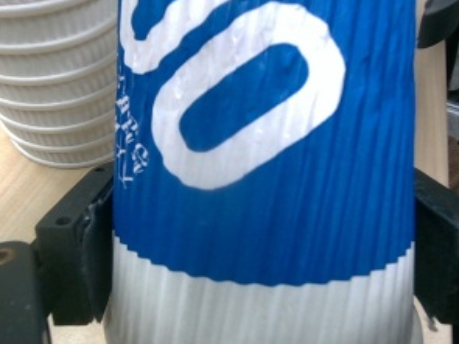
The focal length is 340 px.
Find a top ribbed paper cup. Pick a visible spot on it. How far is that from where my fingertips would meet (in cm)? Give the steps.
Where the fingertips would meet: at (246, 179), depth: about 11.4 cm
Top ribbed paper cup: at (265, 221), depth: about 5.4 cm
Ahead = object depth - fingertip depth = 5.4 - 11.4 = -6.0 cm
Right of the fingertips: about -0.2 cm
Down from the fingertips: about 0.3 cm
Distance = sqrt(ahead^2 + right^2 + down^2) = sqrt((-6.0)^2 + (-0.2)^2 + 0.3^2) = 6.0 cm
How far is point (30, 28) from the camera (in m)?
0.12
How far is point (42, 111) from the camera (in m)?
0.15
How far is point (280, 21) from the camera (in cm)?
5.0
